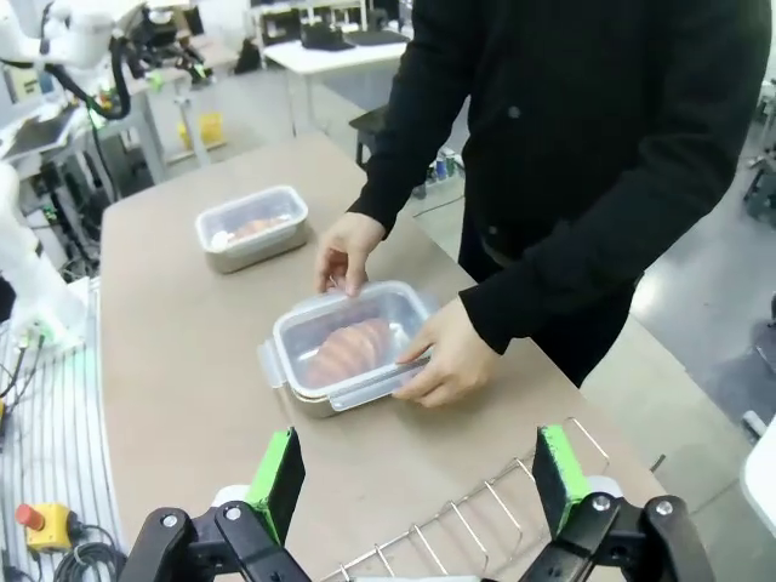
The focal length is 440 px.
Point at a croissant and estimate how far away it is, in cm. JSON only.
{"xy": [352, 352], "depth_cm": 55.0}
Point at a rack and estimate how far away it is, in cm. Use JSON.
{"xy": [414, 545], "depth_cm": 41.1}
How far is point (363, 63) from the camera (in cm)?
162.6
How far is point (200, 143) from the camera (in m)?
2.12
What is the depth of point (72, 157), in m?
2.01
